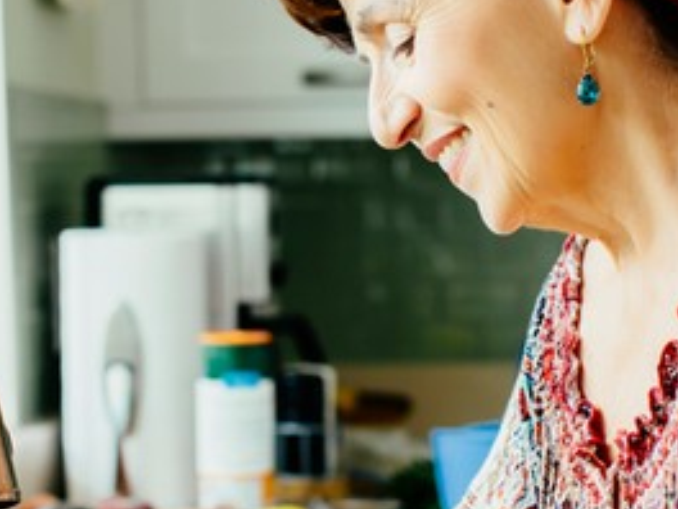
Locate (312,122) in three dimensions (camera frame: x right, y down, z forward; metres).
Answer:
(-0.04, -0.20, 3.17)

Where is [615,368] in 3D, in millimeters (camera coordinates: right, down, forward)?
(203, 84, 1528)

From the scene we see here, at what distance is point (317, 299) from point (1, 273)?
105cm

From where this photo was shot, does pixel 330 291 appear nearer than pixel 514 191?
No

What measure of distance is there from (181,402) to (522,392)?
1083 millimetres

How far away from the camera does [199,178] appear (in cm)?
293

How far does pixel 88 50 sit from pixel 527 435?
1640 millimetres

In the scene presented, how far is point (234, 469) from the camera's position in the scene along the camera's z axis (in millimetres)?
2568

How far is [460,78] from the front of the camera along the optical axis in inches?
56.8

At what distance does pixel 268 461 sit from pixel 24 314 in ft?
1.29

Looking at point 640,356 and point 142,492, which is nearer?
point 640,356

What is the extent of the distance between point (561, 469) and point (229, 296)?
1.34m

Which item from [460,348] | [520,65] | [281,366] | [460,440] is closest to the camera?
[520,65]

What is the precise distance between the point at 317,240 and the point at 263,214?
2.33 ft

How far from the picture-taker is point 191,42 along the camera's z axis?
10.4ft

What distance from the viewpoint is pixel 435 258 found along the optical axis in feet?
11.8

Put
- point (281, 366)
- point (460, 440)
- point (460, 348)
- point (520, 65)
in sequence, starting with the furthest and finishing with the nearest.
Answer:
1. point (460, 348)
2. point (281, 366)
3. point (460, 440)
4. point (520, 65)

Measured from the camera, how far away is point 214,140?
3581 mm

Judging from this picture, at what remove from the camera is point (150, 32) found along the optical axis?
316cm

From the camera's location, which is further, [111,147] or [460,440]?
[111,147]

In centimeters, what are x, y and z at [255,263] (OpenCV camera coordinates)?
(-12, 1, 290)

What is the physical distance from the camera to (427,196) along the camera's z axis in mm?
3584

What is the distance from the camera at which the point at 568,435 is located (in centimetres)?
155
